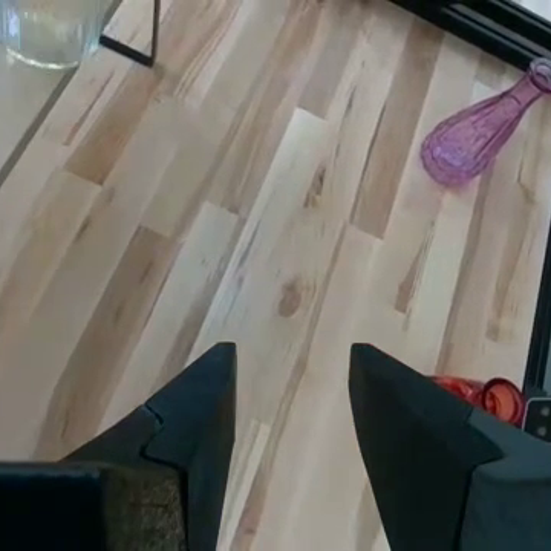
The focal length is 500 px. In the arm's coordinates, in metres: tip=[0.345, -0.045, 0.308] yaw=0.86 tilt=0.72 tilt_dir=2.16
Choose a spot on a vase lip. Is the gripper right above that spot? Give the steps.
Vase lip: pixel (545, 74)
Where the gripper would land: (179, 432)
Gap right in the image ≈ 0.281 m
Gap up in the image ≈ 0.283 m
Image right, in the arm's axes = (cos(yaw), sin(yaw)) = (cos(0.86), sin(0.86)) = (0.652, 0.758)
Image up, in the arm's axes = (-sin(yaw), cos(yaw)) = (-0.758, 0.652)
Move = gap right × image right + gap up × image up = 0.281 × (0.652, 0.758) + 0.283 × (-0.758, 0.652) = (-0.031, 0.398) m
Target = tip + move = (0.345, -0.045) + (-0.031, 0.398) = (0.314, 0.353) m
Distance to move = √((-0.031)² + 0.398²) = 0.399 m
Lined up (within 0.02 m)? 0.399 ≥ 0.02, so no
